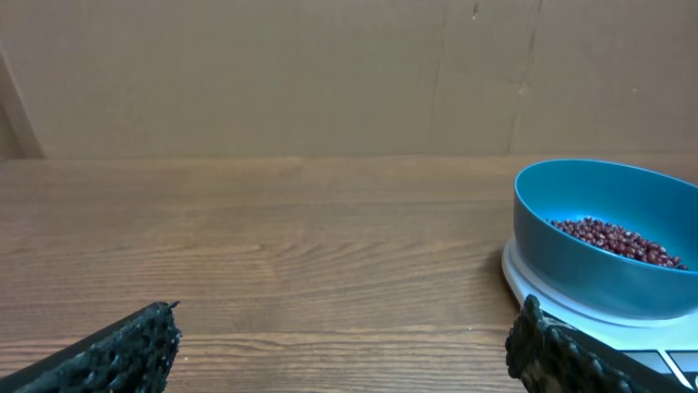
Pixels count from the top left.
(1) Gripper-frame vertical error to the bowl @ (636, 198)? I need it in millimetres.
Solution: 76 millimetres down
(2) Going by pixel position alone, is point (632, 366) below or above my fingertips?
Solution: Below
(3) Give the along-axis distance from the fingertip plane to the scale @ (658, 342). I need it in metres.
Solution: 0.120 metres
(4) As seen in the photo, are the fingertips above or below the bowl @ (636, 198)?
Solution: Below
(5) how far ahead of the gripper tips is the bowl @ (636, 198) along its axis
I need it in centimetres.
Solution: 23.2 centimetres
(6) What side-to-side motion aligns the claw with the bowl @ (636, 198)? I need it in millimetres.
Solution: 274 millimetres to the right
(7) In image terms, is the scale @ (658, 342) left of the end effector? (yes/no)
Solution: No
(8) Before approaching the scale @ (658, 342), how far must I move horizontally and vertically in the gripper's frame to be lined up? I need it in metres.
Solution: 0.232 metres to the right; 0.142 metres down
